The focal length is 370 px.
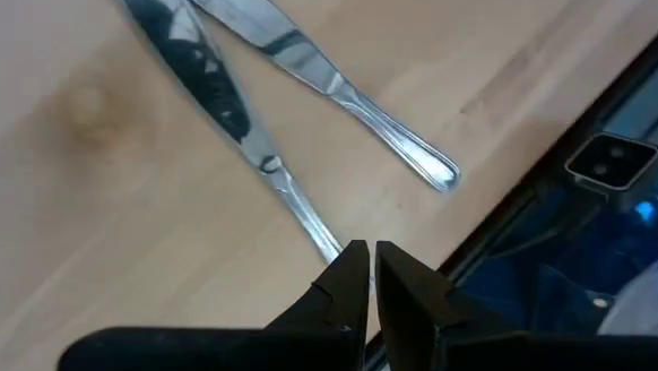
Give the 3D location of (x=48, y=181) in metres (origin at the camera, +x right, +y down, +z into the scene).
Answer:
(-0.110, -0.002, 0.141)

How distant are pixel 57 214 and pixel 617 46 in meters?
0.374

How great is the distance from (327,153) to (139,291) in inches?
4.54

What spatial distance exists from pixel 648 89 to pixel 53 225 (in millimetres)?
410

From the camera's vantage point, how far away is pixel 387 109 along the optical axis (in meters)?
0.203

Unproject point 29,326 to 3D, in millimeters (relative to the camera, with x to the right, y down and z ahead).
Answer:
(-131, 62, 156)

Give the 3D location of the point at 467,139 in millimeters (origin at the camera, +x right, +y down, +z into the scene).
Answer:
(90, -30, 240)

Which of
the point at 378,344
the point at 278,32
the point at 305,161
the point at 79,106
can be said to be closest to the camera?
the point at 79,106

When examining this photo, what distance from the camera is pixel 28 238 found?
144 millimetres

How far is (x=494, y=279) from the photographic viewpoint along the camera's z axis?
0.285 meters

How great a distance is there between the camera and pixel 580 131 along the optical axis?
286mm

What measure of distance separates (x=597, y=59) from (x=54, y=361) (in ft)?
1.271

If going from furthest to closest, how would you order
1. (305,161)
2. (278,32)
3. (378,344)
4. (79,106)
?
(378,344) → (305,161) → (278,32) → (79,106)

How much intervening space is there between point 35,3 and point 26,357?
0.487 feet

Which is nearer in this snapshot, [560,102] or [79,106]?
[79,106]

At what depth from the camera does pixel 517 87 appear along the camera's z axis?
0.804 ft

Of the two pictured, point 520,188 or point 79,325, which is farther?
point 520,188

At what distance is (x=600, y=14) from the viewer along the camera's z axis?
0.843ft

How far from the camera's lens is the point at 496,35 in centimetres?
22.1

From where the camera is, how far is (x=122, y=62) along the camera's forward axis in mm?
139

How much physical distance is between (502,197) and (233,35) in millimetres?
225

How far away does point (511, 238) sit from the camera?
283mm

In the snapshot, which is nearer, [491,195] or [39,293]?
[39,293]
